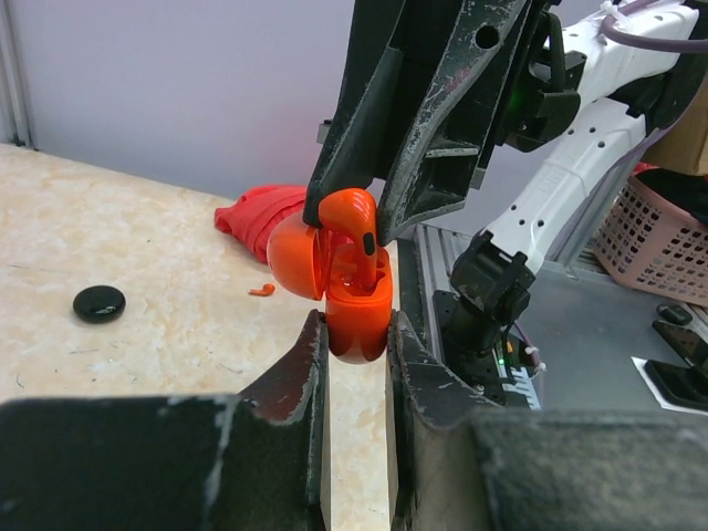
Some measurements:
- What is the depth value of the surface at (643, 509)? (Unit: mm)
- 30mm
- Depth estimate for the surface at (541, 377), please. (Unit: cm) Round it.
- 56cm
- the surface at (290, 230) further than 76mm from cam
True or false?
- true
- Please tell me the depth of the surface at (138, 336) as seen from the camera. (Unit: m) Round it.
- 0.45m
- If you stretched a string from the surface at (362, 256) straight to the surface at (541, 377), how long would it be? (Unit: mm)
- 514mm
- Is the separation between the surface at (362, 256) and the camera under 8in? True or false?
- true
